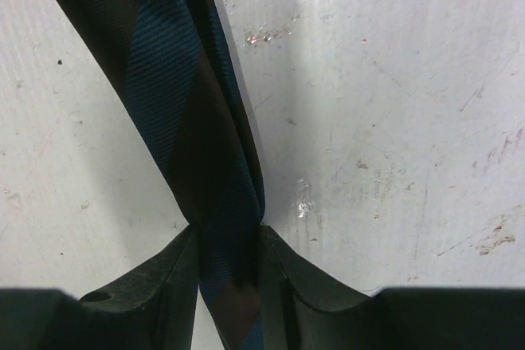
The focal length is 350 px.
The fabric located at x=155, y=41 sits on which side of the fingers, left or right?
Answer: I'm going with left.
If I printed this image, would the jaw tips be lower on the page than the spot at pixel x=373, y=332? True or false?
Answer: False.
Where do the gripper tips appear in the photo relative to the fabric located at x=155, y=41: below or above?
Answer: The gripper tips appear below the fabric located at x=155, y=41 in the photo.
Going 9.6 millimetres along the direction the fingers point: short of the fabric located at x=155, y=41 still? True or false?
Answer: true
